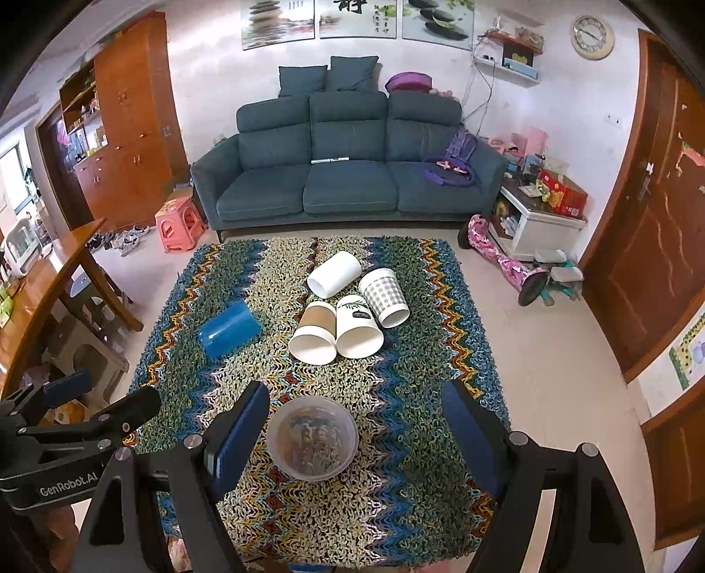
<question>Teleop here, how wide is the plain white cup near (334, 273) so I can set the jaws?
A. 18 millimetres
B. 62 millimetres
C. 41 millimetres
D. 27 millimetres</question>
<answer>B</answer>
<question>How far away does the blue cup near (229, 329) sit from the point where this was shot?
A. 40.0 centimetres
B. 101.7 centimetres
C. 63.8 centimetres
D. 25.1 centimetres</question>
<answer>A</answer>
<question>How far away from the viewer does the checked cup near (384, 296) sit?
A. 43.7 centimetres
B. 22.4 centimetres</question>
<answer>A</answer>
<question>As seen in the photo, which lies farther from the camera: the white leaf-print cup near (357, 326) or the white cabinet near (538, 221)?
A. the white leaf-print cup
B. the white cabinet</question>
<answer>B</answer>
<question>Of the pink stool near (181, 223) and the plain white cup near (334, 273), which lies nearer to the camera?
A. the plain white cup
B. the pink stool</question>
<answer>A</answer>
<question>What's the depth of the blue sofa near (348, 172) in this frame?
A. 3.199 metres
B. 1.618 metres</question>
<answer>B</answer>
